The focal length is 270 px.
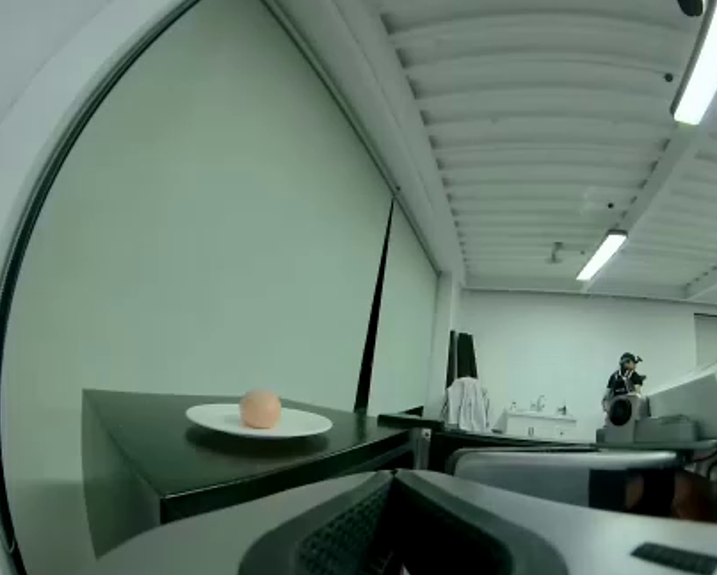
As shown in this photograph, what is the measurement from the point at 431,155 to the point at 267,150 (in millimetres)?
1442

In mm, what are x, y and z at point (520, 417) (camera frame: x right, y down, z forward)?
(2153, 1683, 2901)

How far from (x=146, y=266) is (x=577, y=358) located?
4300 millimetres

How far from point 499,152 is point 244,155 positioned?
1793mm

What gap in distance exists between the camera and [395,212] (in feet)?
7.101

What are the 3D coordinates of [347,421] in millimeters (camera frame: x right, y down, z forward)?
(-20, 204, 382)

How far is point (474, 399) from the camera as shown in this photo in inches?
96.15

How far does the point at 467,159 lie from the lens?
6.508 ft

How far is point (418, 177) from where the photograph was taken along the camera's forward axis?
197.7 cm

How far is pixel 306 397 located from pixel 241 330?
0.525 m

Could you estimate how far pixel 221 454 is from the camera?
17.3 centimetres

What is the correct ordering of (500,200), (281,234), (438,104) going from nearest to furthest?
(281,234)
(438,104)
(500,200)

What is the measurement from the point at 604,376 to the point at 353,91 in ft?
13.758

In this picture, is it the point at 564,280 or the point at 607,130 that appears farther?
the point at 564,280

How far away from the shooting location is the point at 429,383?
3143 mm

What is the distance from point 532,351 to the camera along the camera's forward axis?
3178mm

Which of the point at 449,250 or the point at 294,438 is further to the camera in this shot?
the point at 449,250

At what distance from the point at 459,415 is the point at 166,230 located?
2750mm

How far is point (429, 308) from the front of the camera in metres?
3.105

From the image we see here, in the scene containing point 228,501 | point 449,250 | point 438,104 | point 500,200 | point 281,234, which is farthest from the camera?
point 449,250

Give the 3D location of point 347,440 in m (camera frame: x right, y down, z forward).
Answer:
(-0.015, 0.165, 0.262)

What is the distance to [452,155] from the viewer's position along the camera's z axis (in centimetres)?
199.0

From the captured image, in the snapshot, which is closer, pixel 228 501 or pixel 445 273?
pixel 228 501
